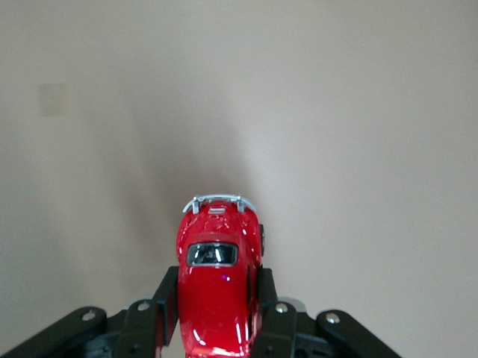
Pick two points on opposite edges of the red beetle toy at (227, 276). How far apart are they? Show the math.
Real size ≈ 4.1 cm
Opposite edges: (178, 276), (258, 276)
Apparent size = 258 − 178 = 80 px
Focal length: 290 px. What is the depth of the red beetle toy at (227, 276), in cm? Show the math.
Depth = focal length × real size ÷ apparent size = 290 × 4.1 ÷ 80 = 14.9 cm
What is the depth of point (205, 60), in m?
0.251
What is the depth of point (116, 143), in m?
0.253
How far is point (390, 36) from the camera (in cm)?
25.5
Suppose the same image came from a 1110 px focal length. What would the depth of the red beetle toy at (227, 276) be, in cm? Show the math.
Depth = focal length × real size ÷ apparent size = 1110 × 4.1 ÷ 80 = 56.9 cm
